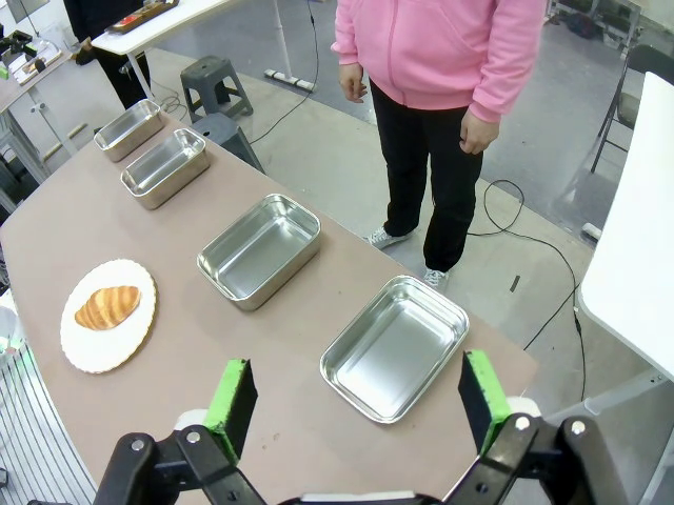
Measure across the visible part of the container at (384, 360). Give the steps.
True size ~ 18.4 cm
Edge pixels: (350, 402), (437, 294)
Size in pixels = sqrt((437 - 350)**2 + (402 - 294)**2) = 139 px
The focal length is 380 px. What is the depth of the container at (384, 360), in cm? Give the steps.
Distance from the camera = focal length * true size / size in pixels = 380 * 18.4 / 139 = 50.3 cm
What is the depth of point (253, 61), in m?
2.825
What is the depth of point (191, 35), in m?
3.434
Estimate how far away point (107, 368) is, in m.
0.521
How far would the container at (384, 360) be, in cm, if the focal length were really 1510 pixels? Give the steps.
Distance from the camera = focal length * true size / size in pixels = 1510 * 18.4 / 139 = 199.9 cm
